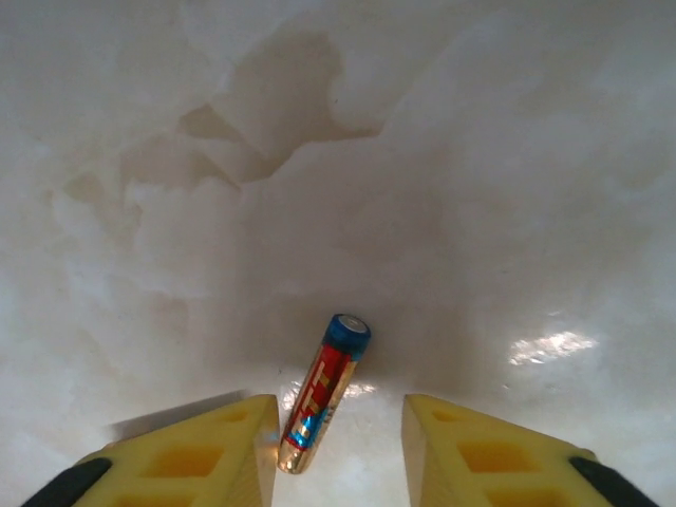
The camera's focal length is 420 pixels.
When you look at this picture and think about how far things are from the camera, which would you say is nearer, the spot at 372,459 or the spot at 636,220?
The spot at 636,220
depth of the spot at 504,410
Give it in centimetres.
Roughly 10.0 cm
what depth is the spot at 670,356 at
Give it in centimetres.
Roughly 9.2 cm
What distance separates the spot at 334,120 from the spot at 670,356 in centimetres?
Roughly 9.1 cm
Judge whether the spot at 391,255 lies more than 4 cm away from the camera. True or false?
True
The spot at 387,136 from the spot at 636,220, distance in centimetres?
Roughly 5.5 cm
I need to know: is the spot at 387,136 over 4.8 cm from the camera? True or false?
True
